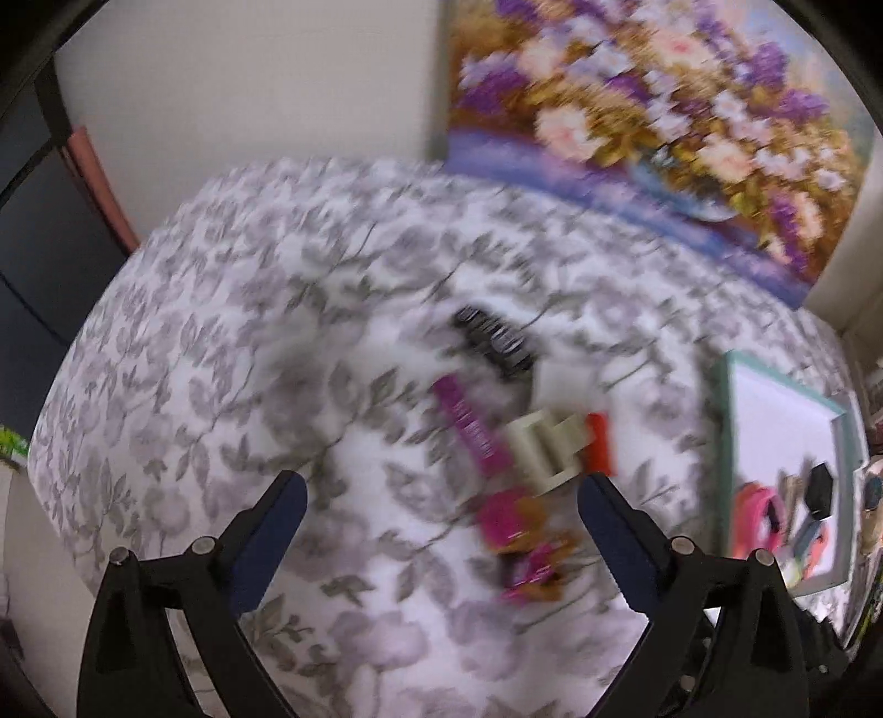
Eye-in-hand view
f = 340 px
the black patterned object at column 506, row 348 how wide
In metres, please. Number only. 0.029
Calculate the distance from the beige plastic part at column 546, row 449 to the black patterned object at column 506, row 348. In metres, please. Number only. 0.078
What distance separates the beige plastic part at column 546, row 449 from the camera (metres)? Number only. 0.212
